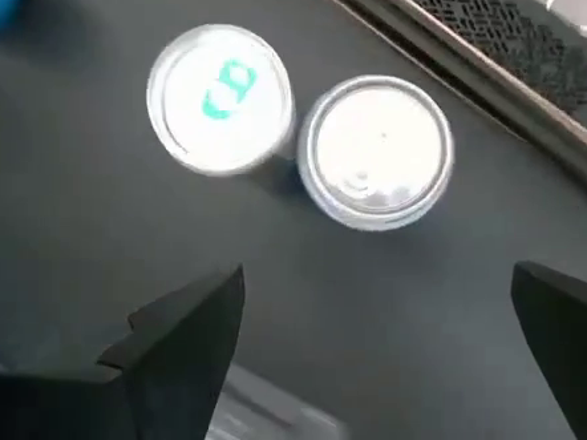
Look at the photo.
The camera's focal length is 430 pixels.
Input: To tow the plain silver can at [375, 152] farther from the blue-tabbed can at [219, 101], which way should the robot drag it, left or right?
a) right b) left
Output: a) right
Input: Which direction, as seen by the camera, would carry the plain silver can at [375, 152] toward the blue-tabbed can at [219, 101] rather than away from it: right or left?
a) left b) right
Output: a) left
